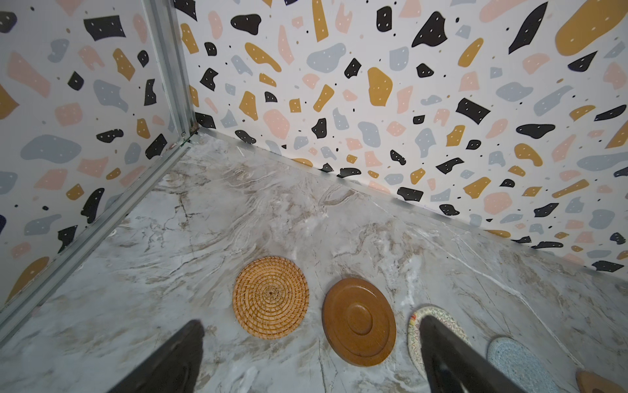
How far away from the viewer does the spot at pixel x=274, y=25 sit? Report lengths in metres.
0.34 metres.

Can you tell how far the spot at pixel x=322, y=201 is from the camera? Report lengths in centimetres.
44 centimetres.

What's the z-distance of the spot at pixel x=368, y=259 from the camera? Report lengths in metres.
0.39 metres.

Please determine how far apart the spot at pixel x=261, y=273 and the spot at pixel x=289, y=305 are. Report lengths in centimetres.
6 centimetres.

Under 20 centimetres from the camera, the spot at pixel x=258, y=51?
No.

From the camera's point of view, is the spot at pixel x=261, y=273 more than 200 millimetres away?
Yes.

